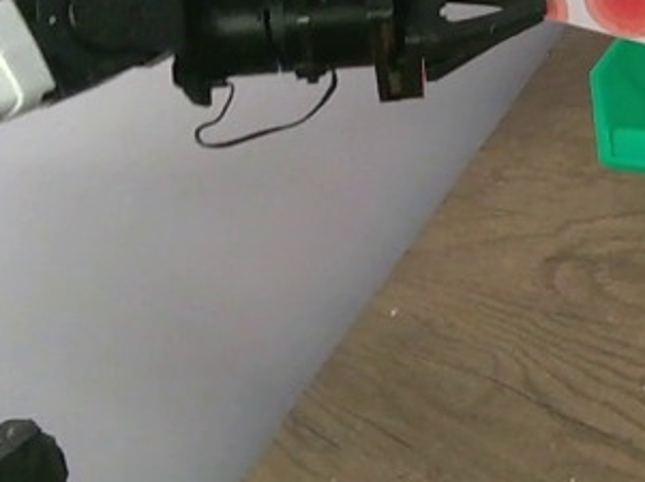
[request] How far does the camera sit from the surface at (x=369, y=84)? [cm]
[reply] approximately 82.0 cm
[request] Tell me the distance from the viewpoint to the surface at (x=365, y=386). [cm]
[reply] approximately 68.5 cm
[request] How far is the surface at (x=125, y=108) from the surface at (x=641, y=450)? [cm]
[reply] approximately 51.3 cm
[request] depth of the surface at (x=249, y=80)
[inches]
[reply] approximately 30.5 in
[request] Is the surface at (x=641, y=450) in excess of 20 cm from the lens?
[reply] yes
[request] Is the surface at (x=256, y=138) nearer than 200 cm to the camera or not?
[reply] yes
